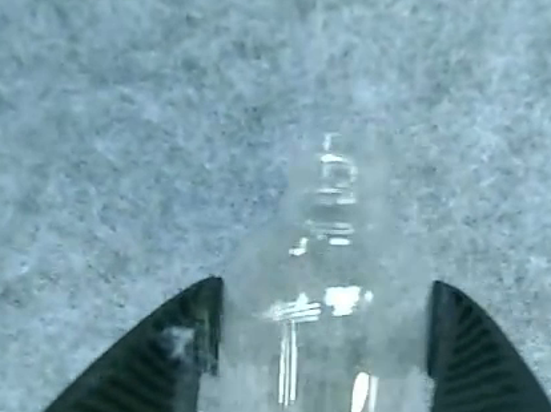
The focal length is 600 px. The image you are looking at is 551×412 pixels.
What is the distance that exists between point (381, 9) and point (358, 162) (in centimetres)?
3.2

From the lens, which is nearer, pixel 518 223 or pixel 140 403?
pixel 140 403

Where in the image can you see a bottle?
[322,362]

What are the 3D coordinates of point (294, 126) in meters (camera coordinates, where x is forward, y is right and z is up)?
(0.124, 0.004, 0.017)

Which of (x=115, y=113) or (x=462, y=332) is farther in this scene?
(x=115, y=113)

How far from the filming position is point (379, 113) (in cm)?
12.2

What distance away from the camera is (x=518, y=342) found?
0.14 m

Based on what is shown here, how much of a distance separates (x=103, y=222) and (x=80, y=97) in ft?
0.09

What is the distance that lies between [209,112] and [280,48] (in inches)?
0.78

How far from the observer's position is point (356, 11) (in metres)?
0.11

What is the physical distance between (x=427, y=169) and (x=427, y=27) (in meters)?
0.03

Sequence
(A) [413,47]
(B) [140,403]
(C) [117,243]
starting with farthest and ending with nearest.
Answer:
(C) [117,243] → (A) [413,47] → (B) [140,403]

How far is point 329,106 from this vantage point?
12.2cm

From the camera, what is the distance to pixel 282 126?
12.5 cm

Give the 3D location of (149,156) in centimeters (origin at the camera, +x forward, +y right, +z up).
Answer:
(12.9, -2.7, 1.1)

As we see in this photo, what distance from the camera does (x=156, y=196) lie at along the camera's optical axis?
0.13 meters

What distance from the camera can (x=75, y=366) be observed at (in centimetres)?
15.5

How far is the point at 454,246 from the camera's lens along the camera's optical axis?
134 millimetres
